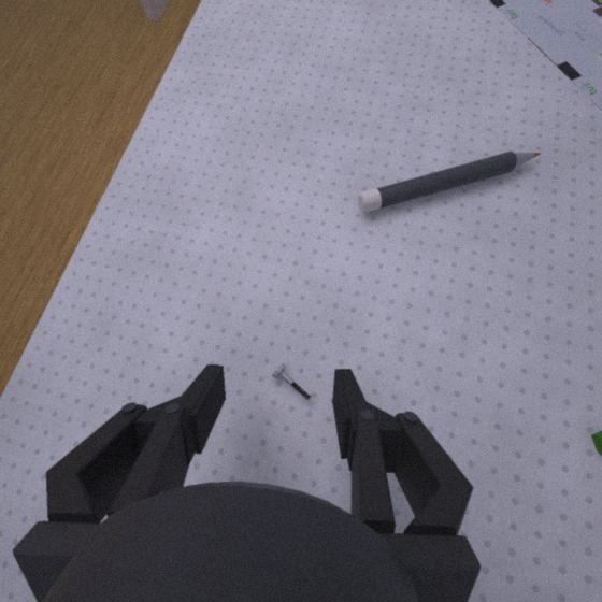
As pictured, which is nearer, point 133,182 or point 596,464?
point 596,464

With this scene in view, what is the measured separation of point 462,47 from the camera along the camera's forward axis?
207mm

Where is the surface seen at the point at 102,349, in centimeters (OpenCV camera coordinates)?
(-13.5, 3.3, 16.9)

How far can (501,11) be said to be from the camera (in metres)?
0.213

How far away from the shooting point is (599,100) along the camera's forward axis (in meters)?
0.184

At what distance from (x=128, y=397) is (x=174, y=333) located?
4.8cm

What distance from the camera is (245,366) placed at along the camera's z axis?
0.158 m

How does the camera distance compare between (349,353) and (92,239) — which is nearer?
(349,353)

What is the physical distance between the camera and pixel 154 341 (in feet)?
0.550

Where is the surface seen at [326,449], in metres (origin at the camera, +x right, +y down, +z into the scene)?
(0.015, 0.086, 0.143)

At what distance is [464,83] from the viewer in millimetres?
198

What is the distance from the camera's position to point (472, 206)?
0.172 m

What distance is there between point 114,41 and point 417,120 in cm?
190.6

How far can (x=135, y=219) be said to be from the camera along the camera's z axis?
0.193 metres

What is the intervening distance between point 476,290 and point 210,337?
175mm

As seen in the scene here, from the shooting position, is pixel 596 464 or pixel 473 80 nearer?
pixel 596 464

